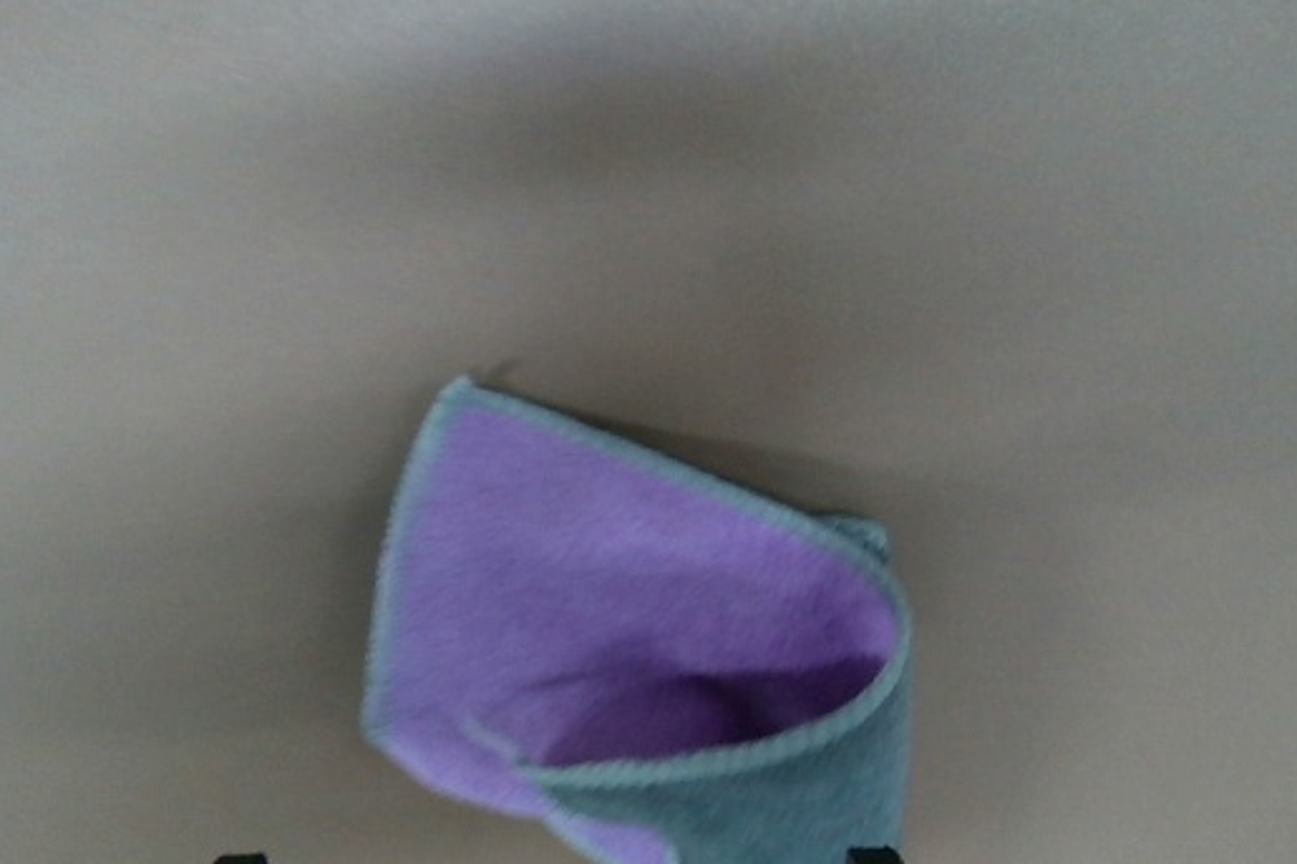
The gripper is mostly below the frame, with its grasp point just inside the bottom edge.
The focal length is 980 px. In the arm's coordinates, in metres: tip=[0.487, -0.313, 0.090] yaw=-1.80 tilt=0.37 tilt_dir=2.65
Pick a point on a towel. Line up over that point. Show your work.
Towel: pixel (648, 658)
Going straight down, the gripper lands at: (616, 579)
Offset right in the picture ≈ 0.008 m
Offset up in the picture ≈ -0.025 m
Picture right, in the arm's axes = (cos(yaw), sin(yaw)) = (cos(-1.80), sin(-1.80)) = (-0.227, -0.974)
Picture up, in the arm's axes = (-sin(yaw), cos(yaw)) = (0.974, -0.227)
Move = offset right · picture right + offset up · picture up = 0.008 · (-0.227, -0.974) + (-0.025) · (0.974, -0.227) = (-0.026, -0.002) m
Goal = tip + move = (0.487, -0.313) + (-0.026, -0.002) = (0.461, -0.315) m
Distance to move = √((-0.026)² + (-0.002)²) = 0.026 m
Lined up before moving (within 0.02 m)? 0.026 ≥ 0.02, so no
